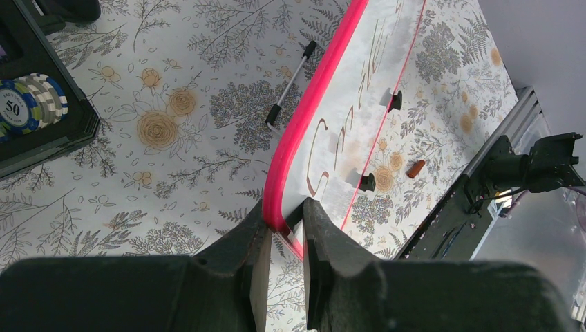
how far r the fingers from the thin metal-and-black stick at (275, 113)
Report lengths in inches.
Roughly 9.5 inches.

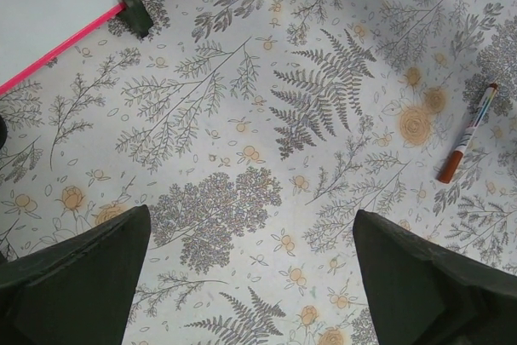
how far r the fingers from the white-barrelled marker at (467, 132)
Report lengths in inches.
Roughly 14.8 inches.

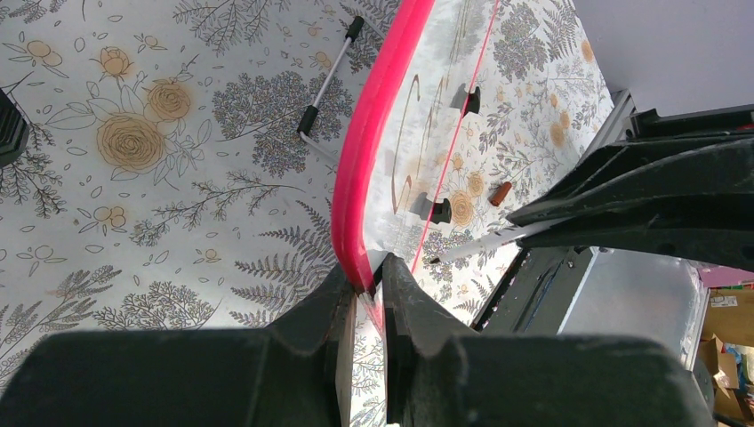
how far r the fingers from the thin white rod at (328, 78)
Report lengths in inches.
Roughly 10.1 inches.

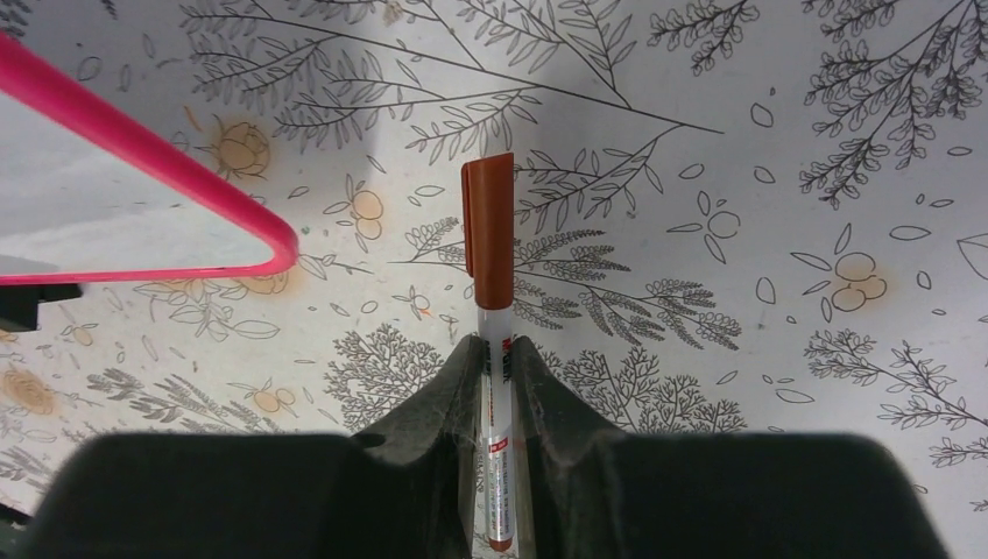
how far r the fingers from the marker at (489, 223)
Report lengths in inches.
Roughly 1.6 inches.

